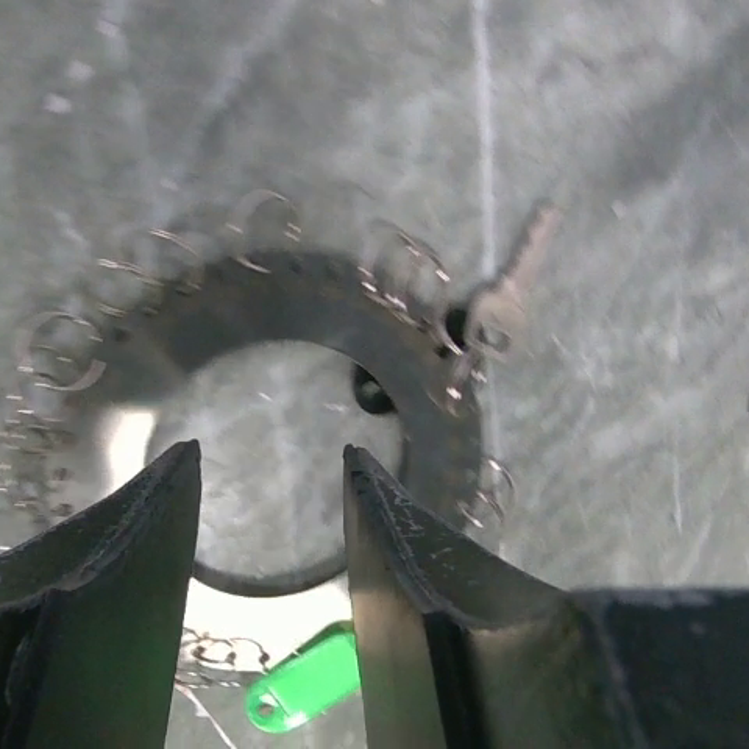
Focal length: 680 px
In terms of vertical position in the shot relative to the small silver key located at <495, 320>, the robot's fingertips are further down.
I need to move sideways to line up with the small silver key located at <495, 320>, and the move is 3 inches right.
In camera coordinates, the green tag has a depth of 9 inches.
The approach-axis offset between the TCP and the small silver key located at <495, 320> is 3 inches.
